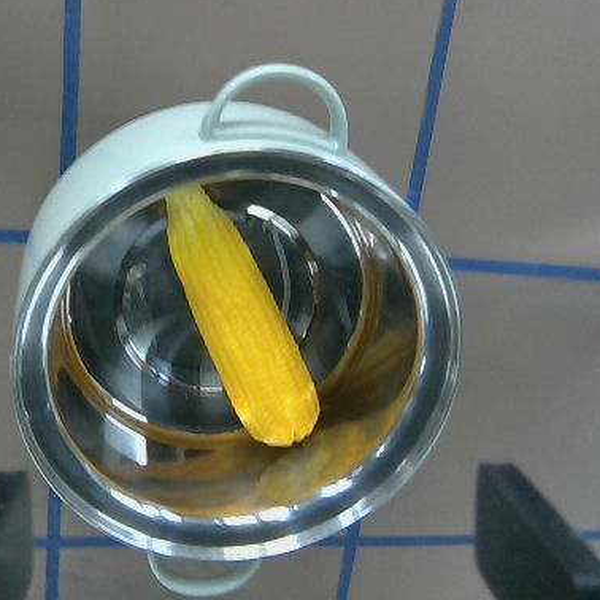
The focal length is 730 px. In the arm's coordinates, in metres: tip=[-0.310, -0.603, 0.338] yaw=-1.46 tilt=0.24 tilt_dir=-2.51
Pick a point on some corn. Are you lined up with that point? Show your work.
Corn: at (240, 323)
Spot straight below the gripper: (146, 153)
Error right in the image ≈ 0.045 m
Error up in the image ≈ -0.082 m
Image right, in the arm's axes = (cos(yaw), sin(yaw)) = (cos(-1.46), sin(-1.46)) = (0.111, -0.994)
Image up, in the arm's axes = (-sin(yaw), cos(yaw)) = (0.994, 0.111)
Move = error right · image right + error up · image up = 0.045 · (0.111, -0.994) + (-0.082) · (0.994, 0.111) = (-0.077, -0.054) m
Target = tip + move = (-0.310, -0.603) + (-0.077, -0.054) = (-0.387, -0.657) m
Length of the move = √((-0.077)² + (-0.054)²) = 0.094 m
Lined up (within 0.02 m)? 0.094 ≥ 0.02, so no
